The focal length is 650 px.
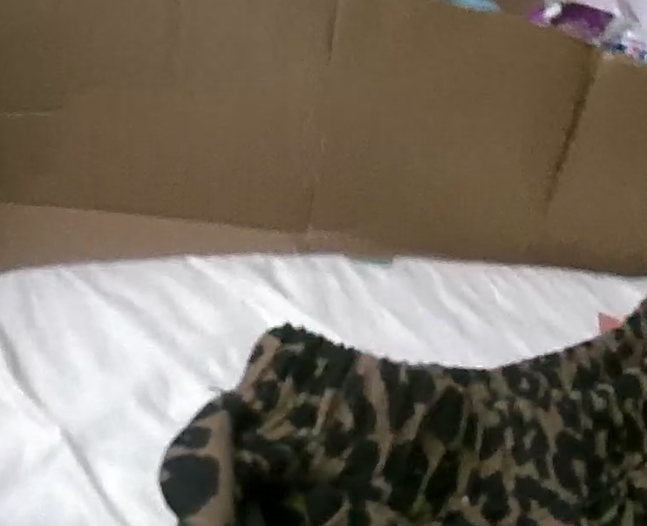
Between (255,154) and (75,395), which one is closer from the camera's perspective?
(75,395)

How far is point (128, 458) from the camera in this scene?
0.305m

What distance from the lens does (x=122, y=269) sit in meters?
0.427

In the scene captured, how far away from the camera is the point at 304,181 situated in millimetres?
531

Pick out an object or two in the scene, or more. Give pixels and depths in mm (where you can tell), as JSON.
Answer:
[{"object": "white bed cover", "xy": [88, 370], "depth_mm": 347}, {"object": "leopard-print garment", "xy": [550, 440]}]

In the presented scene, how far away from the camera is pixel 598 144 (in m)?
0.495

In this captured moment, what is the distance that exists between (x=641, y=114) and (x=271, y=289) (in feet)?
1.090

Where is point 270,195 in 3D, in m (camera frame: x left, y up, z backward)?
(0.043, 0.056, -0.538)

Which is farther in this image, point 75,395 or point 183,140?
point 183,140

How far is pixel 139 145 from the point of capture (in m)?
0.514

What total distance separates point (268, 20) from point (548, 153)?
0.245 metres

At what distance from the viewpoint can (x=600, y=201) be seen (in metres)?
0.527

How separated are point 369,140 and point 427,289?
0.416 ft

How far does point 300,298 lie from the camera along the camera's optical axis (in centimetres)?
43.9

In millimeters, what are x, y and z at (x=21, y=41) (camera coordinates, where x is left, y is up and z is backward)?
(233, 186, -459)

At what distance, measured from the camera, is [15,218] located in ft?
1.672

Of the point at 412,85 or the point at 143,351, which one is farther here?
the point at 412,85

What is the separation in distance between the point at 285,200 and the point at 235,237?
0.052 metres
